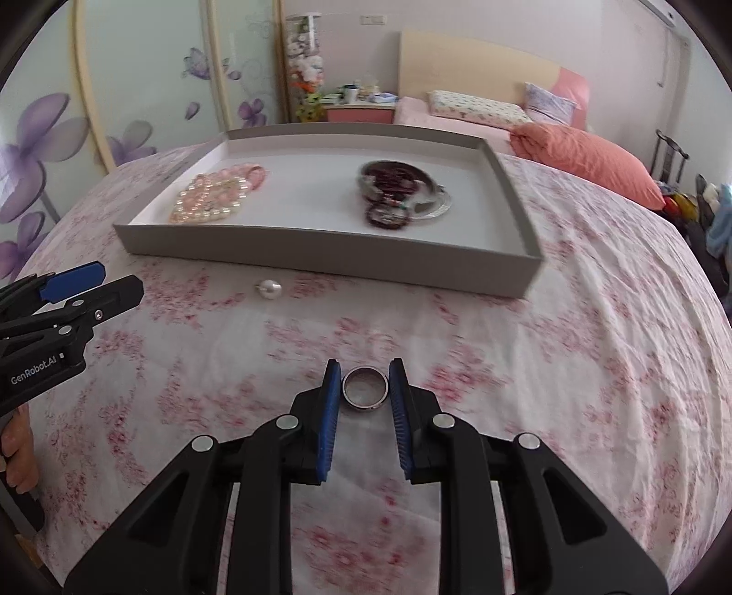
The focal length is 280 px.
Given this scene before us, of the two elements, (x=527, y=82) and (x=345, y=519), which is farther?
(x=527, y=82)

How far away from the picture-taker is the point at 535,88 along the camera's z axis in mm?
1305

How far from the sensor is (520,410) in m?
0.116

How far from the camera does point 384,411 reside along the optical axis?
0.393ft

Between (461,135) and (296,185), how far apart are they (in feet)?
0.622

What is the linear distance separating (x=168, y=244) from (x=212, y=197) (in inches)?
2.74

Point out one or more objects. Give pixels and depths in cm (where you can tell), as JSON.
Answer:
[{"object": "grey tray", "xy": [320, 254], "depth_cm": 15.7}, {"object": "silver ring", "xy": [365, 388]}, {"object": "floral bedspread", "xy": [572, 330], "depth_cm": 14.4}, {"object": "pearl earring", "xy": [269, 289], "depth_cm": 15.6}]

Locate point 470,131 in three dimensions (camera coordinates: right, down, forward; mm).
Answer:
(565, -887, 1245)

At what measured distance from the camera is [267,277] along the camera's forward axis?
171 millimetres

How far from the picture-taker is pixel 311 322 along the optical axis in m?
0.150

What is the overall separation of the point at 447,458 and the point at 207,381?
121 mm

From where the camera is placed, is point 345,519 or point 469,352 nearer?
point 345,519

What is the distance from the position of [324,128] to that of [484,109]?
160.9 centimetres

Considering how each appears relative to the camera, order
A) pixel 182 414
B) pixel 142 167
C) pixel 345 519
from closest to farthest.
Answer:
pixel 345 519, pixel 182 414, pixel 142 167

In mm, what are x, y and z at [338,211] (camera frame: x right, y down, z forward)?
(-21, -67, 214)

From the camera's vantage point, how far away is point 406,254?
0.146m

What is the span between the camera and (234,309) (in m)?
0.156

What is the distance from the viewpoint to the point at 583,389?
0.118 m
